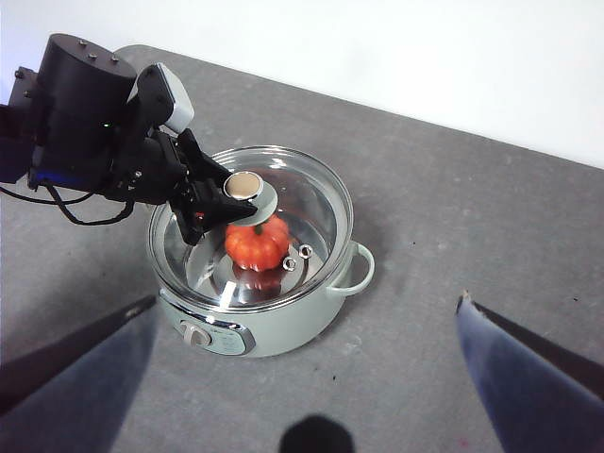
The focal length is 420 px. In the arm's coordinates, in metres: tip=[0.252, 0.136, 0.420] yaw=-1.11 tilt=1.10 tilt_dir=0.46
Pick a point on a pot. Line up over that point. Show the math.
Pot: pixel (283, 326)
Going straight down, the gripper lands: below the image
Gap right in the image ≈ -0.019 m
Gap up in the image ≈ 0.157 m
Image right, in the arm's axes = (cos(yaw), sin(yaw)) = (cos(-1.11), sin(-1.11)) = (0.445, -0.896)
Image up, in the arm's axes = (-sin(yaw), cos(yaw)) = (0.896, 0.445)
Move = gap right · image right + gap up · image up = -0.019 · (0.445, -0.896) + 0.157 · (0.896, 0.445) = (0.132, 0.087) m
Target = tip + move = (0.252, 0.136) + (0.132, 0.087) = (0.384, 0.223) m
Length of the move = √(0.132² + 0.087²) = 0.158 m
Lined up already (within 0.02 m)? 0.158 ≥ 0.02, so no
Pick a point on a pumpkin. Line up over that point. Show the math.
Pumpkin: pixel (258, 242)
Going straight down, the gripper lands: below the image
Gap right in the image ≈ -0.055 m
Gap up in the image ≈ 0.258 m
Image right, in the arm's axes = (cos(yaw), sin(yaw)) = (cos(-1.11), sin(-1.11)) = (0.445, -0.896)
Image up, in the arm's axes = (-sin(yaw), cos(yaw)) = (0.896, 0.445)
Move = gap right · image right + gap up · image up = -0.055 · (0.445, -0.896) + 0.258 · (0.896, 0.445) = (0.207, 0.164) m
Target = tip + move = (0.252, 0.136) + (0.207, 0.164) = (0.459, 0.300) m
Length of the move = √(0.207² + 0.164²) = 0.264 m
Lined up already (within 0.02 m)? 0.264 ≥ 0.02, so no
